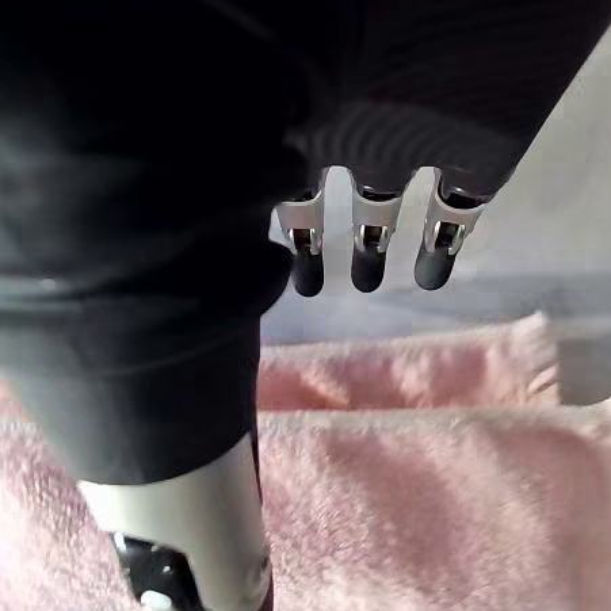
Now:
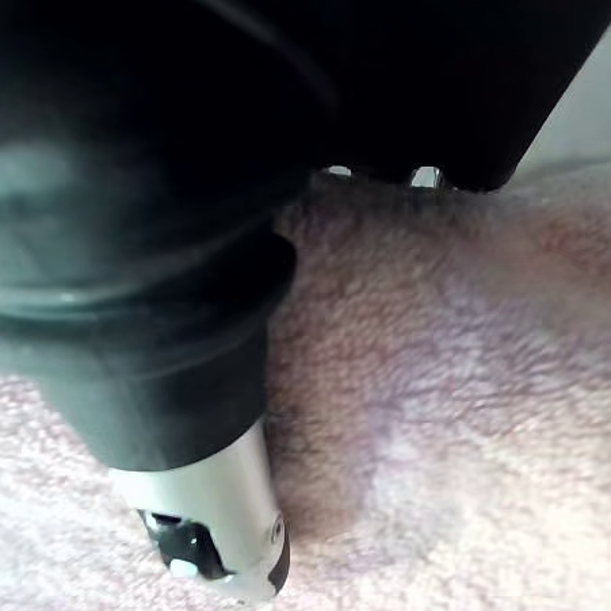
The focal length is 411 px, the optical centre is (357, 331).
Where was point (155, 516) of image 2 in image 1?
moved
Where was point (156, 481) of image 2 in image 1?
moved
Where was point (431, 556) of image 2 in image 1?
out of view
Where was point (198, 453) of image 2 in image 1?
moved
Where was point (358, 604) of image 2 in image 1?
out of view
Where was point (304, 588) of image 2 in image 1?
out of view
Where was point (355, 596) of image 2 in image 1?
out of view
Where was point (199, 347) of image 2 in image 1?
on the gripper
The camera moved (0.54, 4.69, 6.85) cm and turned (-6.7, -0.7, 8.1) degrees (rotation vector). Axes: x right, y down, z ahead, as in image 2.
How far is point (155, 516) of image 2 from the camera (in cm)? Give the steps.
Same point in image 1: it moved, so can't triangulate
Estimated depth ~ 8.1 cm
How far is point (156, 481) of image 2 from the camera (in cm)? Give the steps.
Same point in image 1: it moved, so can't triangulate
Estimated depth ~ 7.9 cm
